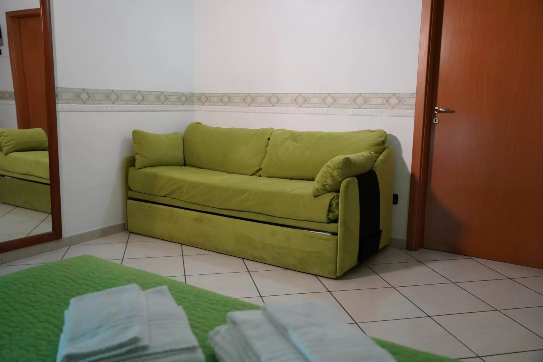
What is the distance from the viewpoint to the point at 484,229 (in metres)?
3.22

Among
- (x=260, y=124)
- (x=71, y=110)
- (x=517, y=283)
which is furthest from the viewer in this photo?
(x=260, y=124)

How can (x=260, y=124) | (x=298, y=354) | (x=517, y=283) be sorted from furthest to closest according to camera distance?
(x=260, y=124)
(x=517, y=283)
(x=298, y=354)

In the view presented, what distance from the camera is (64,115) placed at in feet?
10.7

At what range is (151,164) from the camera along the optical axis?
373cm

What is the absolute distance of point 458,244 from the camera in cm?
334

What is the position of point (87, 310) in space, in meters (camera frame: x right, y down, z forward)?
(-0.43, 0.30, 1.07)

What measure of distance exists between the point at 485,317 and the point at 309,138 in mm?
1731

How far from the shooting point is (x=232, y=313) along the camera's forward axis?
1.07 m

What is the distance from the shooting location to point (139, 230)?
370 cm

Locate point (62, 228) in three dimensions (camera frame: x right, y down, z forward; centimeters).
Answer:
(-153, 35, 334)

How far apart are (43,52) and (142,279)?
2313 mm

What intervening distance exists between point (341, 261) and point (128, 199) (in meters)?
1.94

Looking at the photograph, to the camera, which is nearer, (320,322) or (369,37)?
(320,322)

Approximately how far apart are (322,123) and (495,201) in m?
1.39

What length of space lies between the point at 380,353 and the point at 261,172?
2774 mm

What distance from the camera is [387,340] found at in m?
2.06

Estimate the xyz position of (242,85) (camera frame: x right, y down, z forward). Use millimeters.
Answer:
(-259, -848, 4078)

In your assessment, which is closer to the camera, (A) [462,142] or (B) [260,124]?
(A) [462,142]

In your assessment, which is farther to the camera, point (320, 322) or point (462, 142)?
point (462, 142)

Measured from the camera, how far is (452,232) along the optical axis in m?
3.34

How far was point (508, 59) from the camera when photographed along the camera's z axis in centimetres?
301

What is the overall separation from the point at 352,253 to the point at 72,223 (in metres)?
2.08
